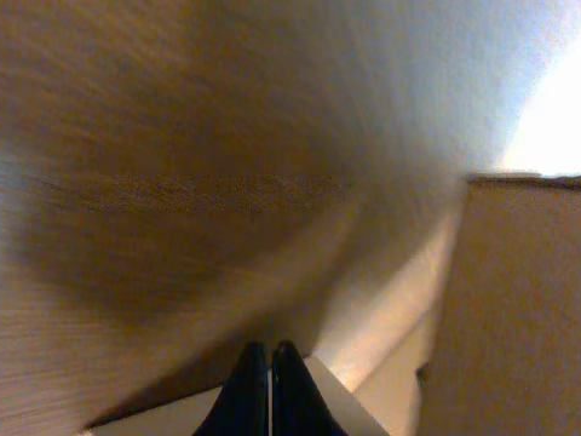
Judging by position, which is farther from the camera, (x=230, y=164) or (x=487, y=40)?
(x=487, y=40)

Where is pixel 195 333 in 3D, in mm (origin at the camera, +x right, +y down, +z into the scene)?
(-31, 38, 127)

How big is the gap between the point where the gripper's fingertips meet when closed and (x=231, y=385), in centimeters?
2.7

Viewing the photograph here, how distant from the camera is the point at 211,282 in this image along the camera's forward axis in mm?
114

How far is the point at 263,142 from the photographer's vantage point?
9.0cm

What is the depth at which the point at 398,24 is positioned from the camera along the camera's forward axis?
9.9cm

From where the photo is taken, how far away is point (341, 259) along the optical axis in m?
0.187

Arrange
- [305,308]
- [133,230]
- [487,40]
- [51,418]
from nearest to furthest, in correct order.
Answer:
[133,230] → [51,418] → [487,40] → [305,308]

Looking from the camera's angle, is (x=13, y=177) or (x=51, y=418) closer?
(x=13, y=177)

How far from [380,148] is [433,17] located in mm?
43

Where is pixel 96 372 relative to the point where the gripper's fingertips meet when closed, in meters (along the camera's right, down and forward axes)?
(-0.047, 0.007, 0.007)

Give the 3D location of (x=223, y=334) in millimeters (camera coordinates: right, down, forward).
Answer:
(-25, 43, 144)

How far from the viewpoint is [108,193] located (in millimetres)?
68

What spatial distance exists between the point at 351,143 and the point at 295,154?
26mm

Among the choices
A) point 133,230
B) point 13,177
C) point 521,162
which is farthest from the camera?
point 521,162

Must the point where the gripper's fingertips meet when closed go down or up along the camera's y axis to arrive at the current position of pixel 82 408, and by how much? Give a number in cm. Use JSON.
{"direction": "down", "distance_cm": 2.0}

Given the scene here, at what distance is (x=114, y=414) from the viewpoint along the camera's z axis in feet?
0.406

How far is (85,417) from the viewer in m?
0.112

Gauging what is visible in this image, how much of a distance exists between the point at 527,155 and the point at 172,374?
1.162 feet

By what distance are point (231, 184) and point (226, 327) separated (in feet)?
0.228

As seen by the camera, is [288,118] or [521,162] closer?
[288,118]

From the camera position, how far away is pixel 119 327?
9.6 cm

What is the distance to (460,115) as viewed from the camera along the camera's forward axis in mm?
176

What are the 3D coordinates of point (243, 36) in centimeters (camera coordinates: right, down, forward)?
(-0.8, -3.2, 6.8)

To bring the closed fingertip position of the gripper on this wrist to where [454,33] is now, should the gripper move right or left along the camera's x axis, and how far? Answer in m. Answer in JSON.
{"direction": "right", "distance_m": 0.055}

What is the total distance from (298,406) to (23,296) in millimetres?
53

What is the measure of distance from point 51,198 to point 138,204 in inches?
0.65
